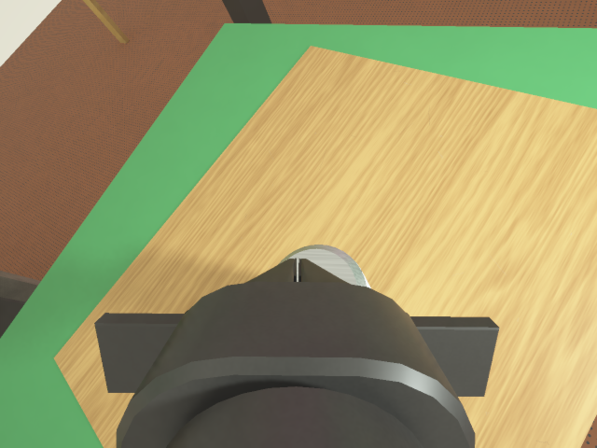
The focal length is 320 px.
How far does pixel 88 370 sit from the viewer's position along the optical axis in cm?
34.1

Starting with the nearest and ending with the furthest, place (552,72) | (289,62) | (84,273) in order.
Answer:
(552,72)
(84,273)
(289,62)

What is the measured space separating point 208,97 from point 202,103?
12 millimetres

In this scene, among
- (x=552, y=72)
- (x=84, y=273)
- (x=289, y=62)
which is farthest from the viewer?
(x=289, y=62)

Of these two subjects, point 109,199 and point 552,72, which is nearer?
point 552,72

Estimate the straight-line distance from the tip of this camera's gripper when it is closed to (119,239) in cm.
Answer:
35.6

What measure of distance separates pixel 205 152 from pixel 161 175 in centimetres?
7.0

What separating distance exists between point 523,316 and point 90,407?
1.322 ft

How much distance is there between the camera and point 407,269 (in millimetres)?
277

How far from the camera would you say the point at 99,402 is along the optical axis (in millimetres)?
320

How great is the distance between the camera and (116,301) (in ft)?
1.204

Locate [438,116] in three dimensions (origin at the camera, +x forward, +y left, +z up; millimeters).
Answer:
(331, -146, 112)

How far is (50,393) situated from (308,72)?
486 mm

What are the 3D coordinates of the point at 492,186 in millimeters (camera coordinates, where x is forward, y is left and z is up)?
(283, -172, 34)

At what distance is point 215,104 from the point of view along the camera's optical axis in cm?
46.4

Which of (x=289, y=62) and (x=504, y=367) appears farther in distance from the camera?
(x=289, y=62)

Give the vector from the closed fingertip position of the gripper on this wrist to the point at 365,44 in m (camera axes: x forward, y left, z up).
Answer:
(0.274, -0.087, 0.257)

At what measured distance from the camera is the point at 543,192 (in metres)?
0.267

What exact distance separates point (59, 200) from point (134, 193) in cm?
198.6

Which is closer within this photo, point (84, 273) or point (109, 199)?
point (84, 273)

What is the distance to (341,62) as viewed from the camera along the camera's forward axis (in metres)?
0.412

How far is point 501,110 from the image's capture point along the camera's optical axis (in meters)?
0.311

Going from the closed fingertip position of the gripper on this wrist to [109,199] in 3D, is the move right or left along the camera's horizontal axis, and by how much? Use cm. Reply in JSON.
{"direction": "left", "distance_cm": 26.8}

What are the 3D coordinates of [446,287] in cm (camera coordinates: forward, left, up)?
(26.1, -12.1, -5.2)

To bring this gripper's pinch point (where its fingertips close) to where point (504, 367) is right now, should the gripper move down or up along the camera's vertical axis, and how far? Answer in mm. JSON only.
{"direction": "down", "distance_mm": 79}

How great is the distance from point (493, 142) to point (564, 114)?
0.063 metres

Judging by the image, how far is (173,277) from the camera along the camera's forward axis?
0.355 metres
